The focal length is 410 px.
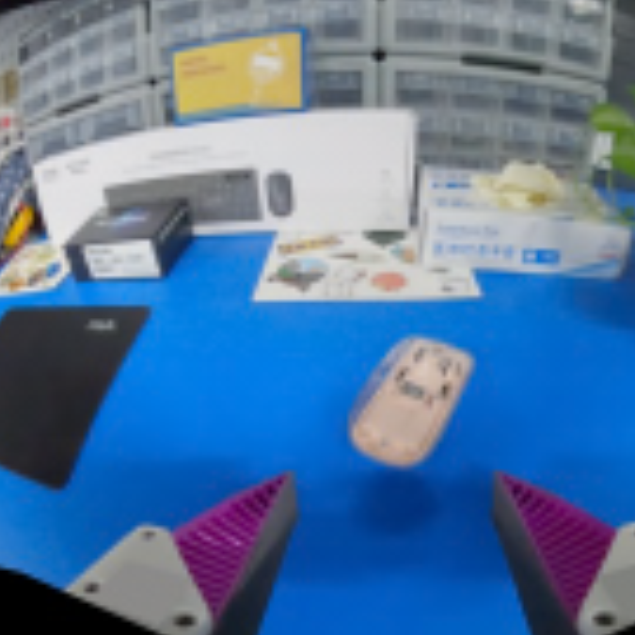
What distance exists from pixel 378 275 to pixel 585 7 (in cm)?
42.0

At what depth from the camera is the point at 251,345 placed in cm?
33.4

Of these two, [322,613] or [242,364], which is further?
[242,364]

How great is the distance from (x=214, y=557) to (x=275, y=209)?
16.28 inches

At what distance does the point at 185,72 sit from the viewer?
0.372 meters

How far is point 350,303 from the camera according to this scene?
366mm

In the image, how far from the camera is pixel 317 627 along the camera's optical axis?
16.2cm

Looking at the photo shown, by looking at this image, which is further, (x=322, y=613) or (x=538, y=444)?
(x=538, y=444)

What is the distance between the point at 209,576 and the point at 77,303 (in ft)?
1.381

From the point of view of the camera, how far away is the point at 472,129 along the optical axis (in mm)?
432

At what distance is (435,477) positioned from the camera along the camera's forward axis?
22.5 cm

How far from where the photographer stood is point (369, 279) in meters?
0.393

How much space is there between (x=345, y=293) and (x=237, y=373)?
0.128m

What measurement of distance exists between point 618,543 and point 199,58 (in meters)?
0.488

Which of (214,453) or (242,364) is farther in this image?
(242,364)

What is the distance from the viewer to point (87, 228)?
0.445 m

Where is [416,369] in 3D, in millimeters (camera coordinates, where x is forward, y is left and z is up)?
(265, -64, -34)

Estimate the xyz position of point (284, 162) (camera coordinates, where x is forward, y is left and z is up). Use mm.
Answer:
(426, 40, 168)

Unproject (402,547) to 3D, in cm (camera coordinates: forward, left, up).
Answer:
(19.3, -4.1, -12.4)

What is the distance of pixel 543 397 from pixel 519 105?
13.90 inches

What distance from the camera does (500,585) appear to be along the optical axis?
0.164 meters

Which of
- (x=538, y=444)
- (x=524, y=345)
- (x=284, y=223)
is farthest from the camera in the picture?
(x=284, y=223)

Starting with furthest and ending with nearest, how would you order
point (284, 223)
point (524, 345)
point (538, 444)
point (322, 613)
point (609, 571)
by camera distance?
point (284, 223) > point (524, 345) > point (538, 444) > point (322, 613) > point (609, 571)
